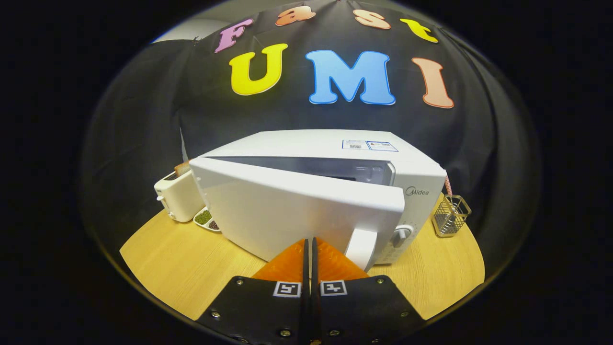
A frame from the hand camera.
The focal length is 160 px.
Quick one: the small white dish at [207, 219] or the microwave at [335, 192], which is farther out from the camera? the small white dish
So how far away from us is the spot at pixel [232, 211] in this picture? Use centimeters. 20.6 centimetres
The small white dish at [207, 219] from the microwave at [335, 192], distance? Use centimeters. 48.0 centimetres
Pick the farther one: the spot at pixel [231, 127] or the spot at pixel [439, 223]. the spot at pixel [231, 127]
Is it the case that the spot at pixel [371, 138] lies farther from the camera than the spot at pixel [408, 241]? yes
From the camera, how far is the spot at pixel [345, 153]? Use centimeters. 18.8 centimetres
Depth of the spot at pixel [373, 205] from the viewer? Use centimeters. 10.4 centimetres
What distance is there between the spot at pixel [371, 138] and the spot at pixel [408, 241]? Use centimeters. 21.7 centimetres
